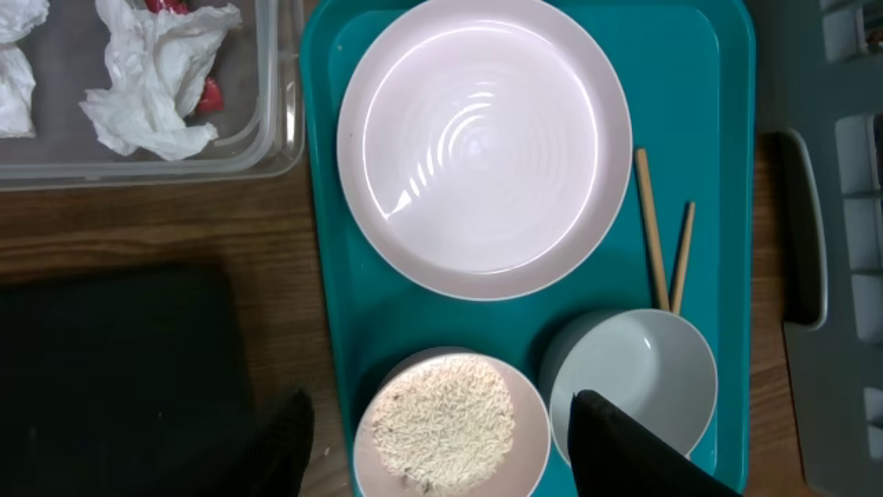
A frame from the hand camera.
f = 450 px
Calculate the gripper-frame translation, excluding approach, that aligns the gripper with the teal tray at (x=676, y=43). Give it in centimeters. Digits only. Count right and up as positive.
(16.4, 6.5)
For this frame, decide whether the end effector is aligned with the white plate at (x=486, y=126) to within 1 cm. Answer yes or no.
No
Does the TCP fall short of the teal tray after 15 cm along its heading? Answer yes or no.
Yes
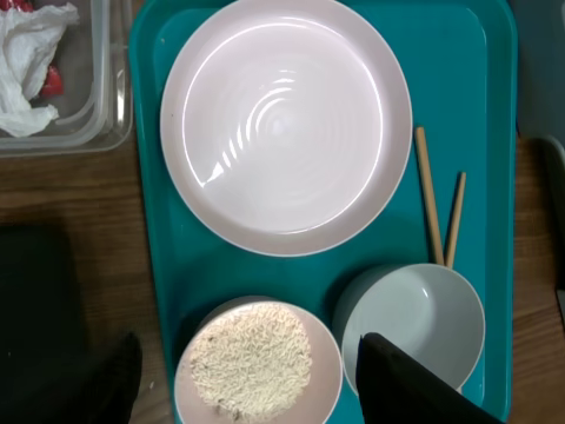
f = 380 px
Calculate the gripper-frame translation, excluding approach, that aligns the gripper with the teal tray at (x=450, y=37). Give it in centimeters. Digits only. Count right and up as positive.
(16.4, 6.5)
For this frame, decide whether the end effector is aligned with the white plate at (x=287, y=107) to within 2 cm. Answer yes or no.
No
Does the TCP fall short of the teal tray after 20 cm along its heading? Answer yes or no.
Yes
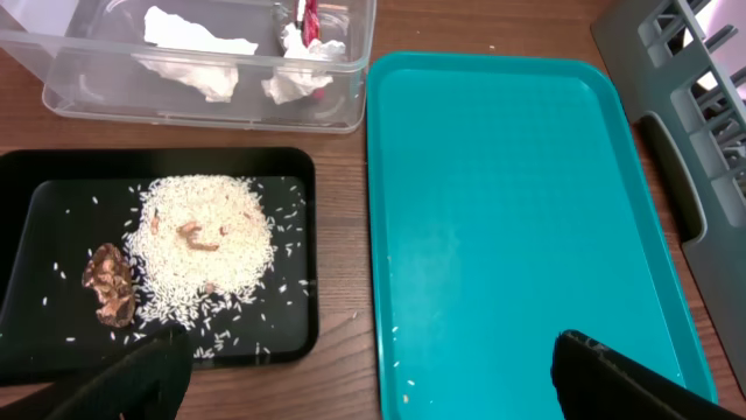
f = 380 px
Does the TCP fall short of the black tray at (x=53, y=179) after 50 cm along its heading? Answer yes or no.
No
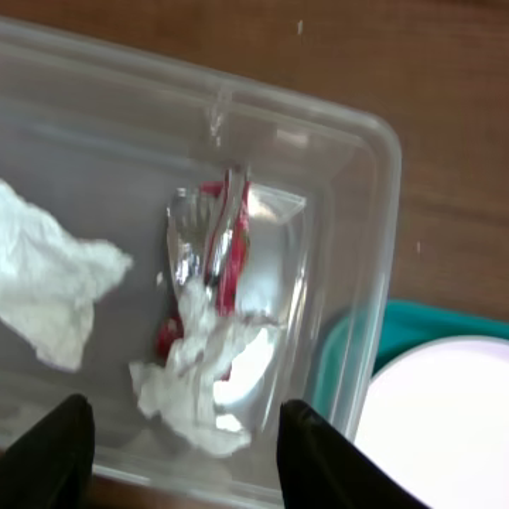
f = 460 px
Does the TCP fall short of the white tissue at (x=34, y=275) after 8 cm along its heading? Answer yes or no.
Yes
